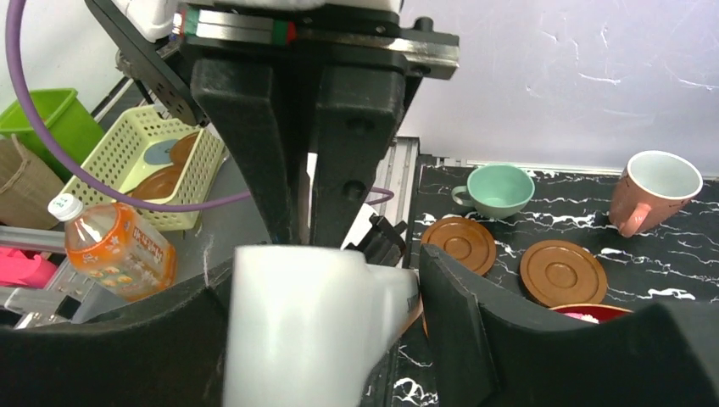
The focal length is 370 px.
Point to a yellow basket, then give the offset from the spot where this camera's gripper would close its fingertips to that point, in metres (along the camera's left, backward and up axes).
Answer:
(141,165), offset (0.442, -0.601, 0.103)

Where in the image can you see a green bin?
(52, 119)

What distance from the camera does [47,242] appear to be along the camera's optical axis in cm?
63.0

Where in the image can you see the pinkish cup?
(657, 191)

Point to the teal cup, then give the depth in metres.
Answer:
(496, 189), 0.576 metres

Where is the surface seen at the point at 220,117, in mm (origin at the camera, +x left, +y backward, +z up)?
(39, -101, 25)

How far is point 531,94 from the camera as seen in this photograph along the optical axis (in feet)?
1.878

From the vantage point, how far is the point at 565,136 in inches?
24.51

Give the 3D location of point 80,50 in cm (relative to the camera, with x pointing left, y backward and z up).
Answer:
(152.5, -197.9, 85.3)

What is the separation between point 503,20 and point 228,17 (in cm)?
50.2

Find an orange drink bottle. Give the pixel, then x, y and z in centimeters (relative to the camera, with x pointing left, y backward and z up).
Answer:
[110, 246], at (31.8, -46.5, -5.0)

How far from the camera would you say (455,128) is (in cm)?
65.7

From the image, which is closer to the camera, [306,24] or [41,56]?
[306,24]

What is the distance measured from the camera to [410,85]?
12.9 centimetres

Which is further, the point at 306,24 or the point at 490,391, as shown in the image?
the point at 306,24

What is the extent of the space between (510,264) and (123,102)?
241.8 centimetres

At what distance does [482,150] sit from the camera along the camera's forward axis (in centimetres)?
68.6

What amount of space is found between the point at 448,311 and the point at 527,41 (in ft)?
1.726

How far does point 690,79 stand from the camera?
50.7 centimetres

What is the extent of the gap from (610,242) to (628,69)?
24.7 centimetres

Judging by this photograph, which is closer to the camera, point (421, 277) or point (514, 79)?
point (421, 277)

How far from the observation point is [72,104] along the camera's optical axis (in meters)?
1.683
